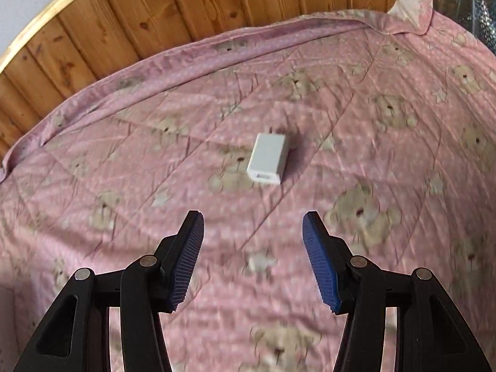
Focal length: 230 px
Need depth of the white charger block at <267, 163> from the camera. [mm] The white charger block at <267, 163> sits about 206 mm away.
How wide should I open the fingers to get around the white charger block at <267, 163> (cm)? Close to 3.2 cm.
